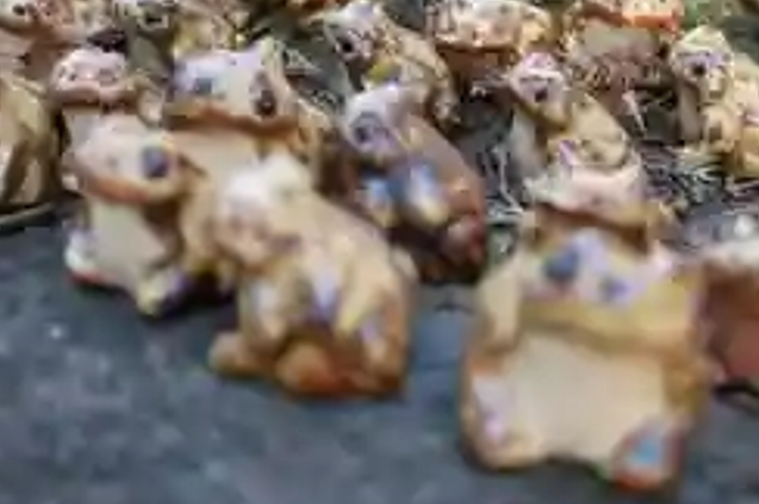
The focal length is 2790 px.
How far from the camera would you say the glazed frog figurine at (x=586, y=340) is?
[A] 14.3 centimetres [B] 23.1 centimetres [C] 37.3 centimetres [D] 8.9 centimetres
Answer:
C
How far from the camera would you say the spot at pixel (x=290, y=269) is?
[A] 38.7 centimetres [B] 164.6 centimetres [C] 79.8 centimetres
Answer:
A
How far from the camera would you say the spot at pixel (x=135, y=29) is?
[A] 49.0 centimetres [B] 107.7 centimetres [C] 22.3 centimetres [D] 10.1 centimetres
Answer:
A
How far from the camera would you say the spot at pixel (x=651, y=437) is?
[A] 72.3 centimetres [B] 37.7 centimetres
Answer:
B
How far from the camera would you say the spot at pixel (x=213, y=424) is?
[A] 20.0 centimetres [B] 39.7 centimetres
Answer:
B
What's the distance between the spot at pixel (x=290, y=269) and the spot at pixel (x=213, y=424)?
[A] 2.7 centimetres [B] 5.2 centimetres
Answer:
A
